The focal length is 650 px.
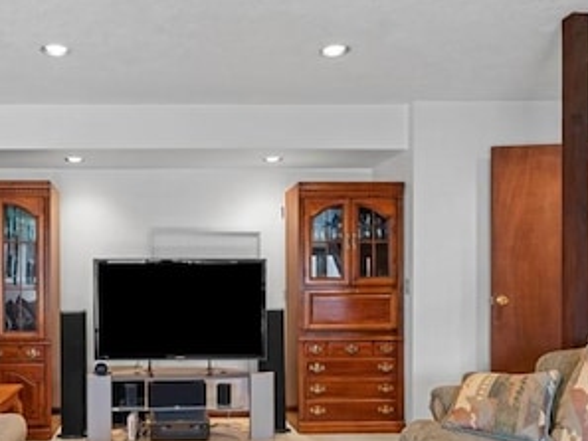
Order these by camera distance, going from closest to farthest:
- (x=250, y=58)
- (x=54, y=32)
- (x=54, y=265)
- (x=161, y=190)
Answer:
(x=54, y=32)
(x=250, y=58)
(x=54, y=265)
(x=161, y=190)

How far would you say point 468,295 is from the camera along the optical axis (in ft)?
16.3

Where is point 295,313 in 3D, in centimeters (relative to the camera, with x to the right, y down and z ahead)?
(0, 72, 502)

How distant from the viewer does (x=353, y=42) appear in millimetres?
3710

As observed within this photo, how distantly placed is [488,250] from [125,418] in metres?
2.91

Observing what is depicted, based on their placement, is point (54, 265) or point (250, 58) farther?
point (54, 265)

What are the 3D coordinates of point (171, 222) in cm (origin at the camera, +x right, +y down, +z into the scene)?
(-104, 2, 541)

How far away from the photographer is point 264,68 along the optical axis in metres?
4.03

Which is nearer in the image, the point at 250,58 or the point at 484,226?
the point at 250,58

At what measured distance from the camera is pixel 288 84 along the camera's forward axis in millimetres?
4368

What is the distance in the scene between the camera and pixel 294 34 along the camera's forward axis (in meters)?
3.52

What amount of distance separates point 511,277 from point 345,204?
4.07 ft

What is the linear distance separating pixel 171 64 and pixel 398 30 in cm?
126

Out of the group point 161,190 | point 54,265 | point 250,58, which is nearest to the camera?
point 250,58

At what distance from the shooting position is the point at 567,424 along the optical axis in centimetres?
250

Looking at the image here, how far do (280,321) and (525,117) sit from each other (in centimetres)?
227

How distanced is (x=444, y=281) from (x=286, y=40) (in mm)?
2232

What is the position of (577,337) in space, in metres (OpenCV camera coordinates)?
(1.40, 0.61, 3.55)

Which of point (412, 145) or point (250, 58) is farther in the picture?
point (412, 145)

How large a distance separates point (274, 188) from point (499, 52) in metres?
2.17

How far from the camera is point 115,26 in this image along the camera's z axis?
323 cm

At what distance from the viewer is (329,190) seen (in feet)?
16.6

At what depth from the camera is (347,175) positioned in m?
5.80
